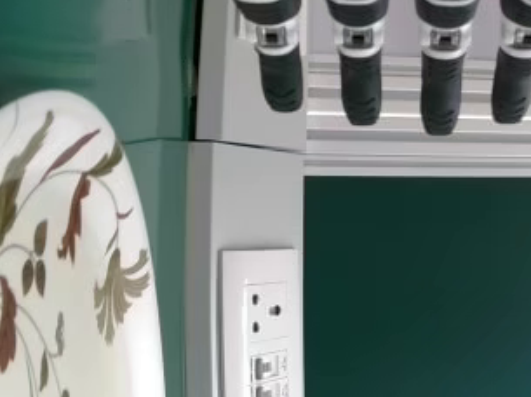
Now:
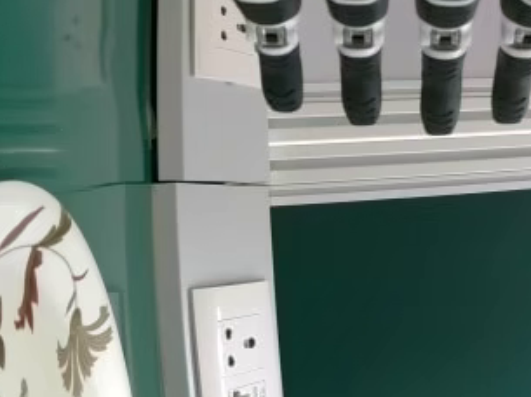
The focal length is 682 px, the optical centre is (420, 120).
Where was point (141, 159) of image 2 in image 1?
[180, 116]
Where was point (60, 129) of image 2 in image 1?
[109, 67]
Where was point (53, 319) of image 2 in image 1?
[93, 256]
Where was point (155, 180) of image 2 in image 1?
[193, 138]
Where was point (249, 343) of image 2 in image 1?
[275, 311]
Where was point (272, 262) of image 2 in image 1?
[302, 230]
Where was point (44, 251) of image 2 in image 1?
[92, 181]
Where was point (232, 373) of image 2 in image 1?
[255, 339]
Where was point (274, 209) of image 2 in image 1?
[307, 178]
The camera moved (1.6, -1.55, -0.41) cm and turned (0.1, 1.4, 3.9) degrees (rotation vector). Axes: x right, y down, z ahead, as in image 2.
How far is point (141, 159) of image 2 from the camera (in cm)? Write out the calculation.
Same point in image 1: (180, 116)
Lens distortion: too large to triangulate
Depth by eye ≈ 38.3 cm
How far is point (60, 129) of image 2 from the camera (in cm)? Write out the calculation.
Same point in image 1: (109, 67)
Lens distortion: too large to triangulate
Depth by eye ≈ 25.3 cm
